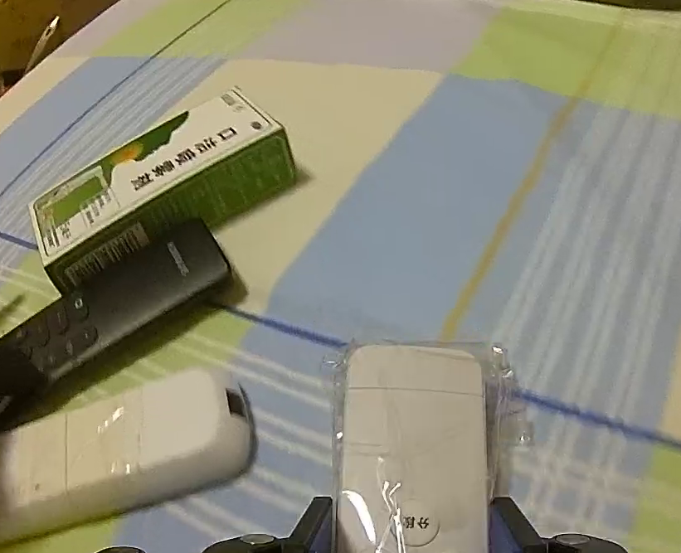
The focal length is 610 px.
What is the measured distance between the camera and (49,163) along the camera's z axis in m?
0.340

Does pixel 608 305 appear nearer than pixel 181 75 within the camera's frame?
Yes

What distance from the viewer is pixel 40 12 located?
96.7cm

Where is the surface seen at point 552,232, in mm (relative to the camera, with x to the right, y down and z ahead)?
(78, -18, 222)

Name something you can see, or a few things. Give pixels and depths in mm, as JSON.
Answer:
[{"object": "carton", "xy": [167, 181], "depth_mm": 242}, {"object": "black remote", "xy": [126, 306], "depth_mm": 222}, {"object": "bare white remote", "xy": [109, 455], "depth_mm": 178}]

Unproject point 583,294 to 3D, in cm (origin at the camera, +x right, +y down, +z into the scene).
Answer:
(8.2, 0.5, 20.1)

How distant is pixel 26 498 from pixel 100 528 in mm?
27

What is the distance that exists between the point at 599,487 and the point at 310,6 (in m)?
0.365

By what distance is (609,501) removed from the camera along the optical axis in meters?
0.151

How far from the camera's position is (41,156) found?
0.349 m

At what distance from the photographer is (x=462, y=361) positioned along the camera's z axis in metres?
0.154

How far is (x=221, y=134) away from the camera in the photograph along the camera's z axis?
25.6cm

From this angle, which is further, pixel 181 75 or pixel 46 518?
pixel 181 75

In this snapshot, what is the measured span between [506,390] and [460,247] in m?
0.064

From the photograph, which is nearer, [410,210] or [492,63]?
[410,210]

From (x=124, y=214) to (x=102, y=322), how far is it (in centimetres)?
4.4

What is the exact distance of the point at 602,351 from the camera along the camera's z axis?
18.4cm

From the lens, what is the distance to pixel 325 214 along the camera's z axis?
25.3 cm
